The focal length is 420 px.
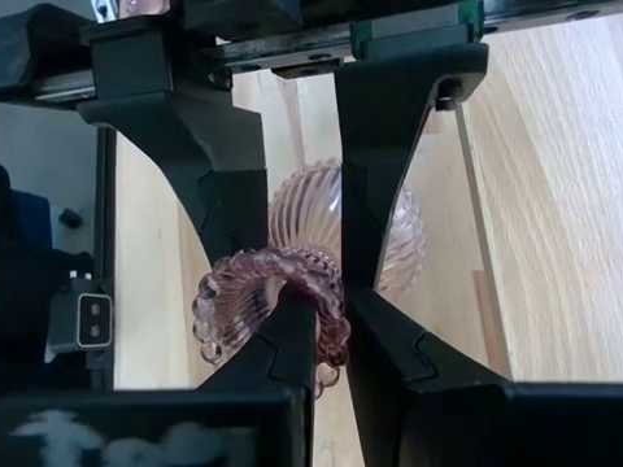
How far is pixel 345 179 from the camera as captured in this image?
0.104m

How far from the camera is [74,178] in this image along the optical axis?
130.0cm

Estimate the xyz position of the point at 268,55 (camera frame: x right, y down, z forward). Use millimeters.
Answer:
(-12, -49, 115)

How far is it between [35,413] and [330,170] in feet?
0.359

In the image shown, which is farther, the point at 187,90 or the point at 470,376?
the point at 187,90

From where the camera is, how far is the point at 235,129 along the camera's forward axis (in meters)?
0.128

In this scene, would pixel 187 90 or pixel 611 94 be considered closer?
pixel 187 90

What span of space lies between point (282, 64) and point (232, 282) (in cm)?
6.4

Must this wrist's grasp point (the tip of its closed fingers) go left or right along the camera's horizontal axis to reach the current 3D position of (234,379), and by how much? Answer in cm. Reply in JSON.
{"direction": "left", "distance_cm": 1.7}

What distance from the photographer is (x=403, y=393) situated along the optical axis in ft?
0.207

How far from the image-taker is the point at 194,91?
11.0 centimetres

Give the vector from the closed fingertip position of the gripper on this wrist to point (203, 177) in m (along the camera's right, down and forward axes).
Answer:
(-0.036, -0.033, 0.004)

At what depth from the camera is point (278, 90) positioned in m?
0.414

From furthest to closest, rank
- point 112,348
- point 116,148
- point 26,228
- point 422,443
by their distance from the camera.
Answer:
point 26,228 > point 116,148 > point 112,348 > point 422,443

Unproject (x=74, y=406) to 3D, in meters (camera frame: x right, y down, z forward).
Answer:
(-0.019, 0.014, 0.033)

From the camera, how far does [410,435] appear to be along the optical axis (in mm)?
61

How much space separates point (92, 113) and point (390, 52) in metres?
0.075

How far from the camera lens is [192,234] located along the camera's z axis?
38.8cm

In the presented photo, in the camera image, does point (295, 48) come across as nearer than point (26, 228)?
Yes

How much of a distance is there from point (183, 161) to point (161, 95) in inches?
0.74

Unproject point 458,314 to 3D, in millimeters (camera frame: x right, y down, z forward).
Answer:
(122, 67, 356)

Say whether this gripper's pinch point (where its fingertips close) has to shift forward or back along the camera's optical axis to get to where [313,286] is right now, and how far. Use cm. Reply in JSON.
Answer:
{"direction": "back", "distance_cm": 1.8}

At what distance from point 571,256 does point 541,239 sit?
16 millimetres

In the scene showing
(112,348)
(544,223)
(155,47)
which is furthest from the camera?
(112,348)

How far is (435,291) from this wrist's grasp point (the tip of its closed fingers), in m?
0.272

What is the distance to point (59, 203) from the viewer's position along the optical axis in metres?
1.284
